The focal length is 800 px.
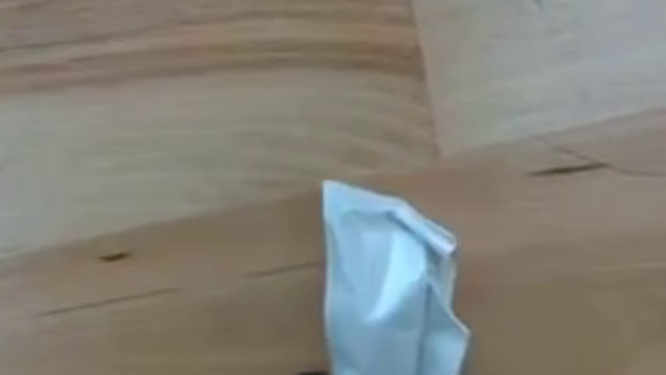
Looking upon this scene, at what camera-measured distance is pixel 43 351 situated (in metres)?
0.111

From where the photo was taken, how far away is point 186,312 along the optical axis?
10.9cm

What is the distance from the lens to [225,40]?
0.342ft

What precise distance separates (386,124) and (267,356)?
3.6 cm

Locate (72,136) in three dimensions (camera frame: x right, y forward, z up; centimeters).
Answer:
(-3.4, 10.7, 0.7)

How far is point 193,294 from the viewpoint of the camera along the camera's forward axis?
0.109m

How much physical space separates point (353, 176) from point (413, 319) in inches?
0.79

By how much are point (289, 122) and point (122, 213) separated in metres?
0.026

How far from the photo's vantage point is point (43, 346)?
0.362 feet

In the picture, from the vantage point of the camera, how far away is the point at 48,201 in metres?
0.108

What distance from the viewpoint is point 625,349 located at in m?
0.107

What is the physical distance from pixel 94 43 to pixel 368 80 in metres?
0.035

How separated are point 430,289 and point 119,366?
1.77 inches

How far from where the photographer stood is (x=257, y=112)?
0.346ft

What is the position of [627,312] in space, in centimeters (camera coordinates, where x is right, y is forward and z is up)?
(4.0, 10.7, -1.7)

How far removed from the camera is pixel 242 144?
10.6cm

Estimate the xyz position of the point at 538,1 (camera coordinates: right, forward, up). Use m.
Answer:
(0.026, 0.102, 0.023)
